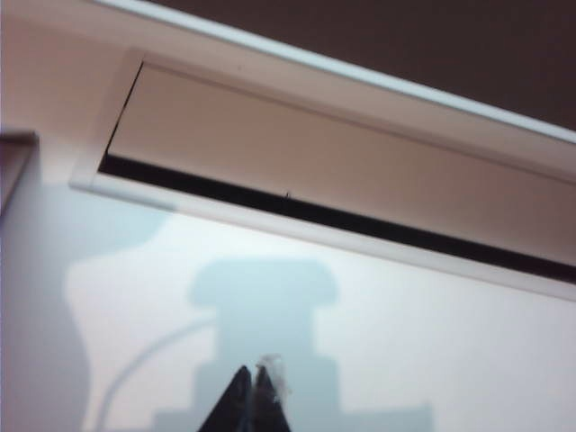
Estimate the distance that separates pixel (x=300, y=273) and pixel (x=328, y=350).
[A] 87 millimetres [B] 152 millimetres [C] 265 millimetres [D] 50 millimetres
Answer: [D]
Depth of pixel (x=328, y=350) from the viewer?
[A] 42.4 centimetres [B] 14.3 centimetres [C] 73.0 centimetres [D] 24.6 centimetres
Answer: [D]
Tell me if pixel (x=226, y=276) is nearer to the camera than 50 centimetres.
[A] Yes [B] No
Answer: [A]
